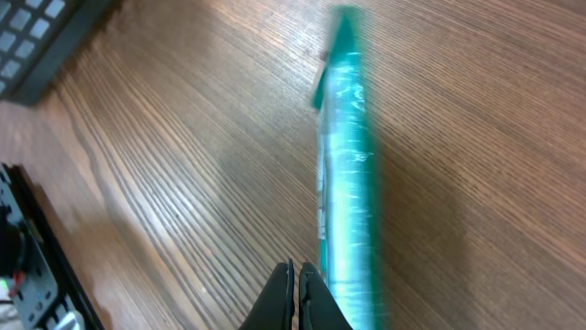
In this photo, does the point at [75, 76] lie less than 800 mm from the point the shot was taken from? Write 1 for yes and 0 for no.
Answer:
1
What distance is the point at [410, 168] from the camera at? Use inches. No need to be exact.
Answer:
10 in
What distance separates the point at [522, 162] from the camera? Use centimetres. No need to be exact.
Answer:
23 cm
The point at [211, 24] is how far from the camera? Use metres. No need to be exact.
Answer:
0.37 m
